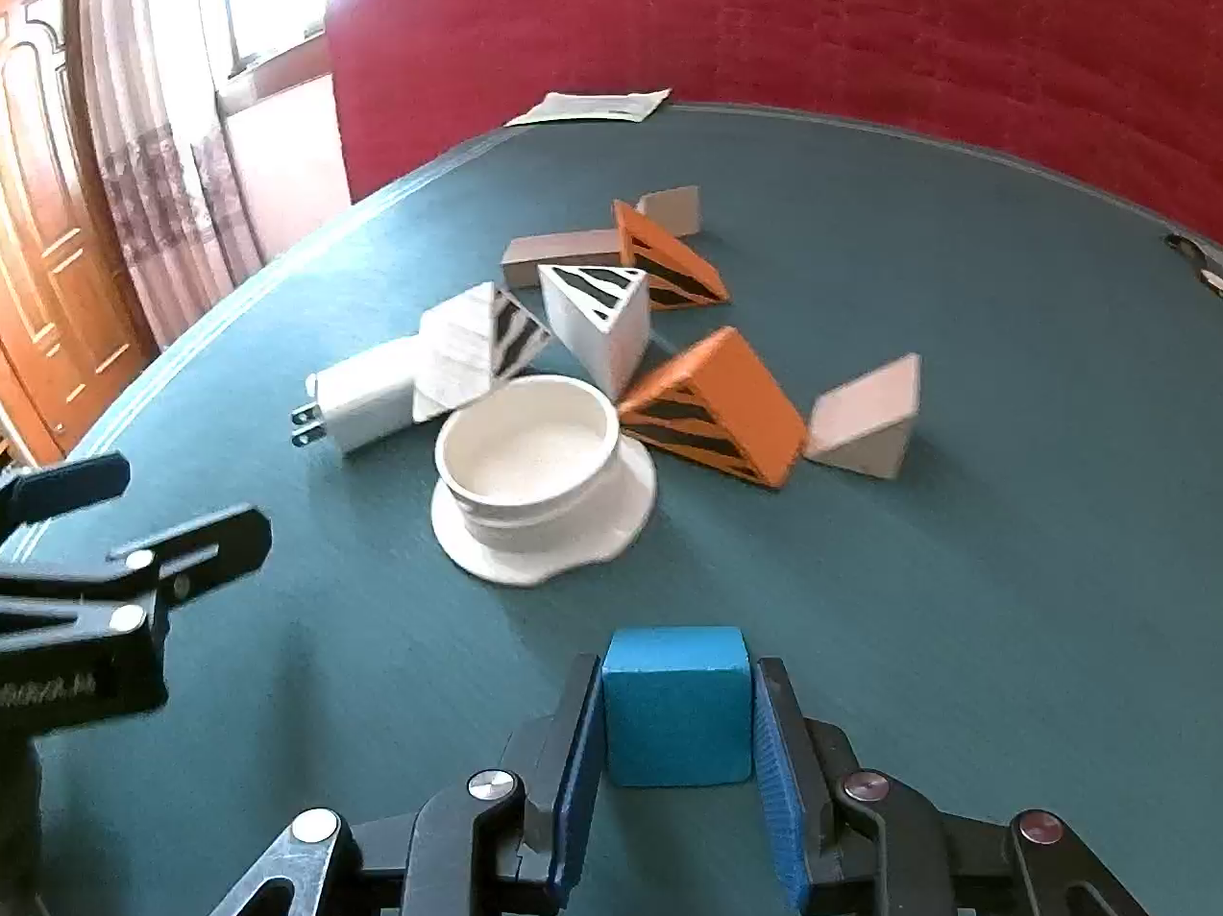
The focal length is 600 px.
With the blue block at 674,684 as the fixed target, is the white cup moved down or up in the image? -> down
Would a 0.07 meters gap between the fingers be too small for the white cup? Write 1 for yes and 0 for no. -> 0
